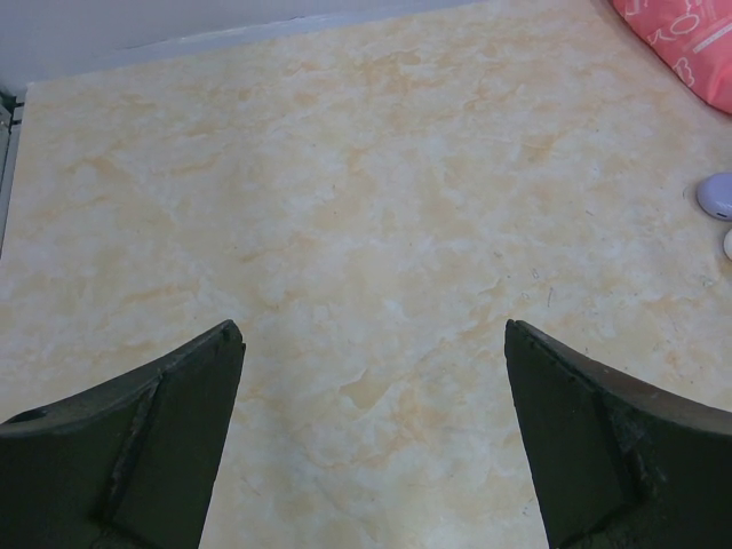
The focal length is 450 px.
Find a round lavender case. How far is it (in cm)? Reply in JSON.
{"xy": [707, 191], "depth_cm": 42.5}
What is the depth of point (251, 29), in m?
0.568
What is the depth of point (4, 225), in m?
0.460
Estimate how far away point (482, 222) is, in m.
0.437
